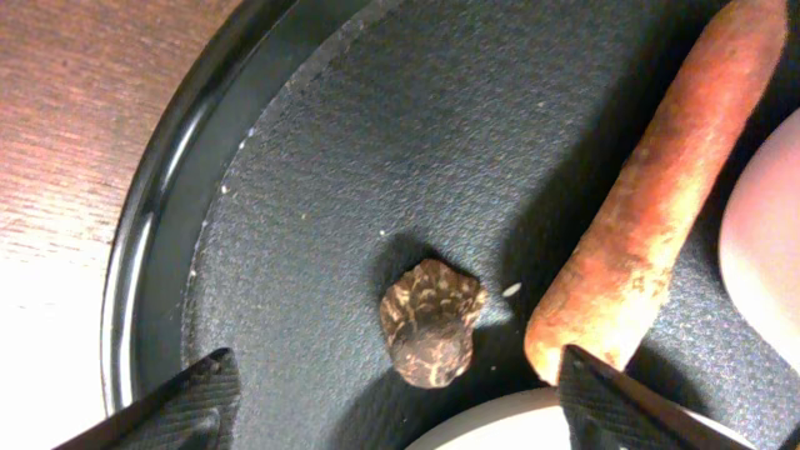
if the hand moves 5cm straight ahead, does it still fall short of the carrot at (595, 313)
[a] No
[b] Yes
[a]
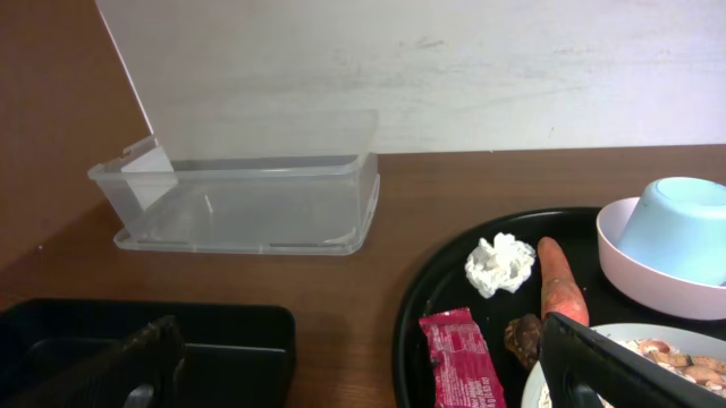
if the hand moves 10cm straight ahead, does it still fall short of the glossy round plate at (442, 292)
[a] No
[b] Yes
[b]
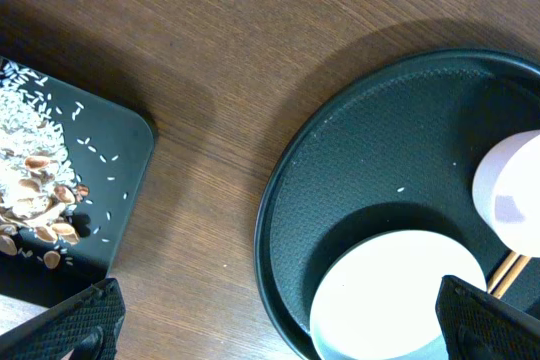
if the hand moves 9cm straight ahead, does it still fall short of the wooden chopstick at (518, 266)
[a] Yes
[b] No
[a]
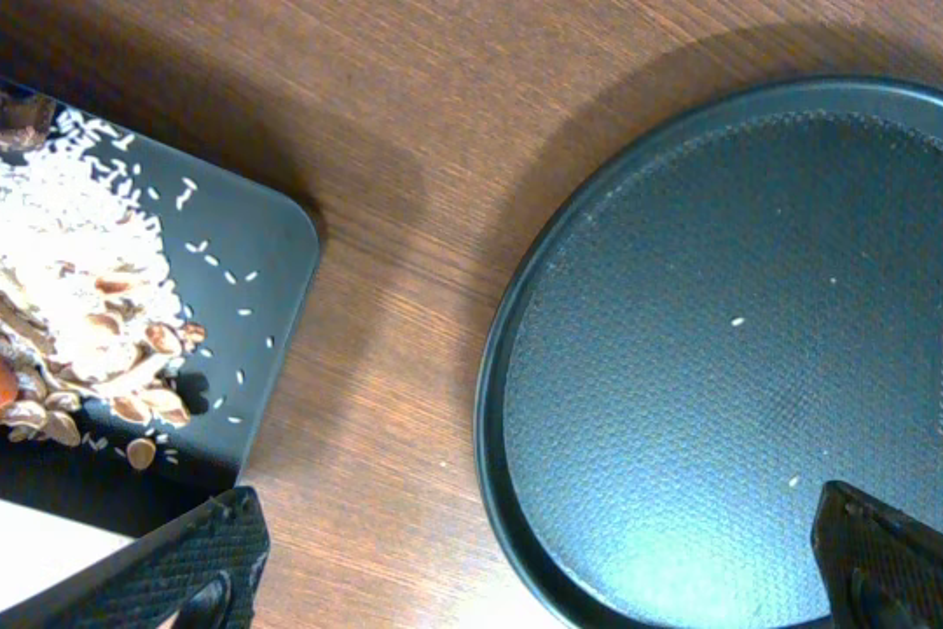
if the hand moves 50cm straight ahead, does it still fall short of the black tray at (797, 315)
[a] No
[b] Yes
[a]
